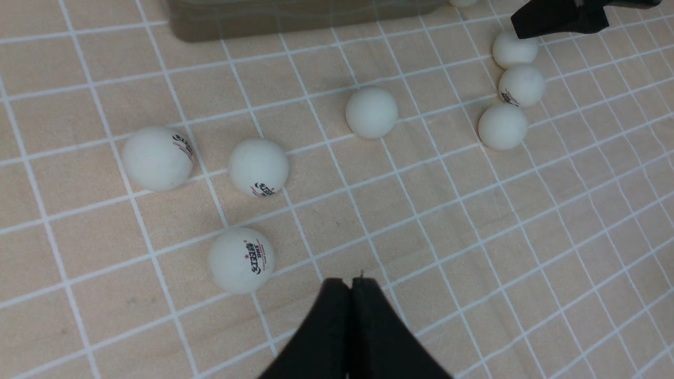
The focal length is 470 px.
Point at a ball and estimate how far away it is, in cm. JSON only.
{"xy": [158, 154], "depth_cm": 27.9}
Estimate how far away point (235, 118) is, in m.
0.347
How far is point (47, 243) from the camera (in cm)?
27.7
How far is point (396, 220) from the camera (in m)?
0.374
